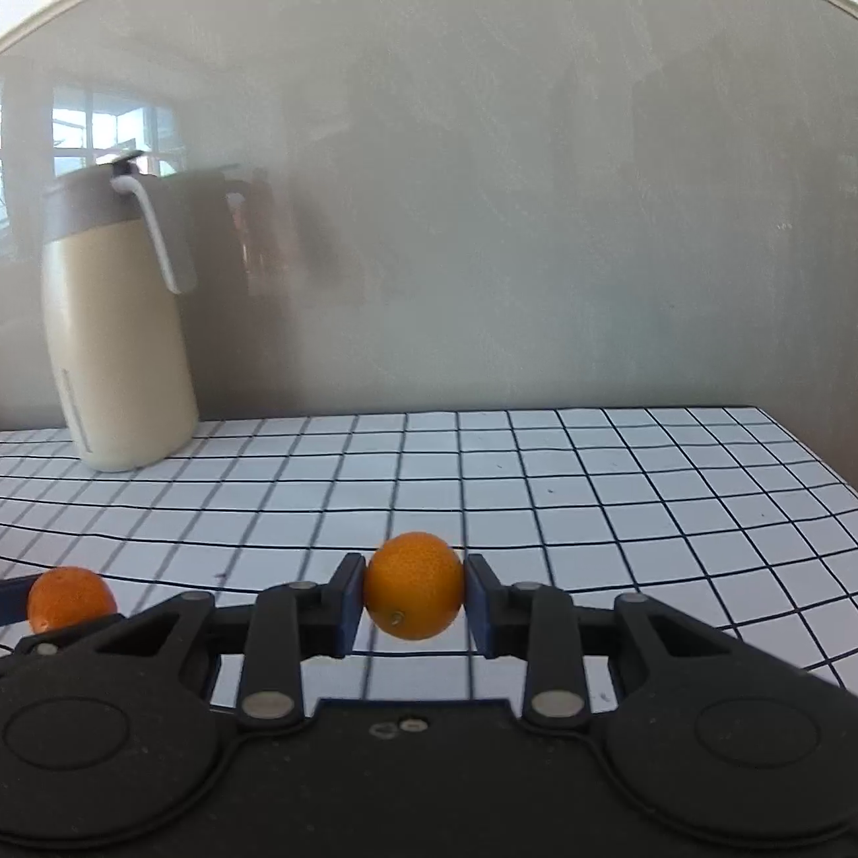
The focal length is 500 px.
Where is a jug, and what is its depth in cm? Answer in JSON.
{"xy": [116, 260], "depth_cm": 33.2}
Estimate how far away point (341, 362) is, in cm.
48.9
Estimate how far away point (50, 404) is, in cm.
52.6
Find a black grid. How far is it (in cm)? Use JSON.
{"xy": [707, 511], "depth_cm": 29.3}
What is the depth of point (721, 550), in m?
0.26
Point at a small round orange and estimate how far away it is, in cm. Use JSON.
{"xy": [413, 579], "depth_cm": 12.7}
